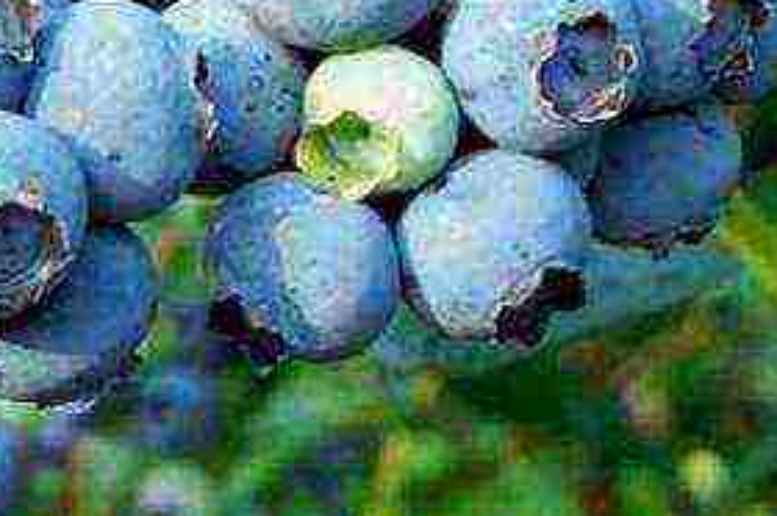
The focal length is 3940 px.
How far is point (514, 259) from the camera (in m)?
0.28
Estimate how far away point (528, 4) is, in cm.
27.7
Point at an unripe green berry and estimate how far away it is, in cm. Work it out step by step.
Position in the image: (376, 123)
Endpoints: (298, 151), (453, 95)
Span in the image = √((453 - 298)² + (151 - 95)²) = 165 px
Actual span ≈ 1.2 cm
Distance = focal length · actual span / span in the image = 3940 · 1.2 / 165 = 28.7 cm
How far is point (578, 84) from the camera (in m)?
0.28
